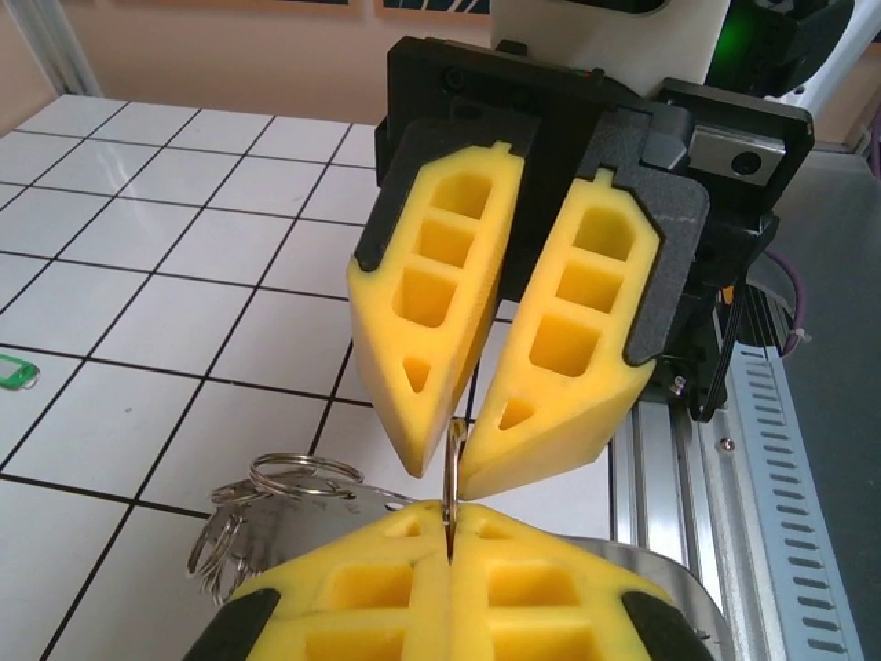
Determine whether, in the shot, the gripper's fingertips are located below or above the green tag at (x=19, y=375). In the shot, the gripper's fingertips are below the green tag at (x=19, y=375).
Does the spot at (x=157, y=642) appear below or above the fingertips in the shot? In the shot, the spot at (x=157, y=642) is below the fingertips.
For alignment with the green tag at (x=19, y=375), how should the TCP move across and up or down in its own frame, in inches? It's 12.5 in left and 5.4 in down.
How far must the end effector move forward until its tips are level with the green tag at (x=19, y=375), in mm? Roughly 279 mm.
